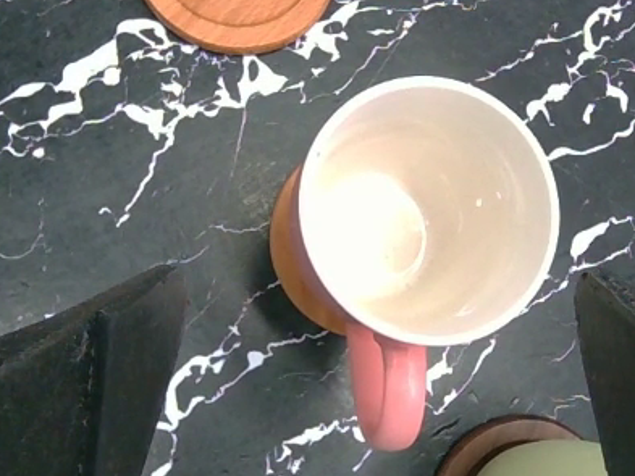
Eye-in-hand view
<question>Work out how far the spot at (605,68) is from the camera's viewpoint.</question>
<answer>13.4 in</answer>
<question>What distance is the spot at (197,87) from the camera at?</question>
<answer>12.3 in</answer>
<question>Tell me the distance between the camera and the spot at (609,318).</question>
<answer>4.7 in</answer>
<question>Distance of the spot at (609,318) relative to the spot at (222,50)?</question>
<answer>9.2 in</answer>
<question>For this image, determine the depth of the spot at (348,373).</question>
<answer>12.2 in</answer>
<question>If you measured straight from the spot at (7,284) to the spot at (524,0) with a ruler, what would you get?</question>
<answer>10.6 in</answer>
